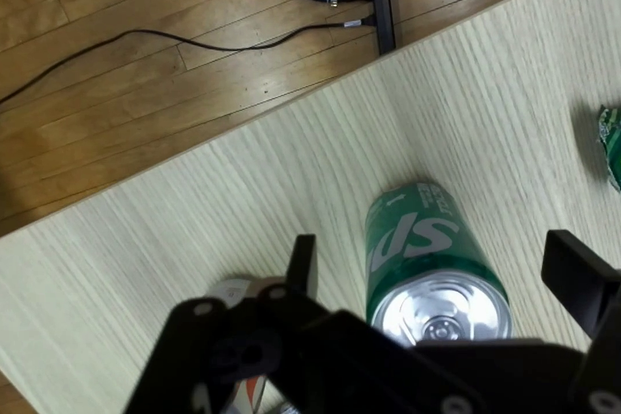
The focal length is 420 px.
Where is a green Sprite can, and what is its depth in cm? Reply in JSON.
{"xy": [436, 290], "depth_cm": 15.3}
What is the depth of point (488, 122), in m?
0.235
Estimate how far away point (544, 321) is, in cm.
27.7
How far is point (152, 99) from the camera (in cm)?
96.4
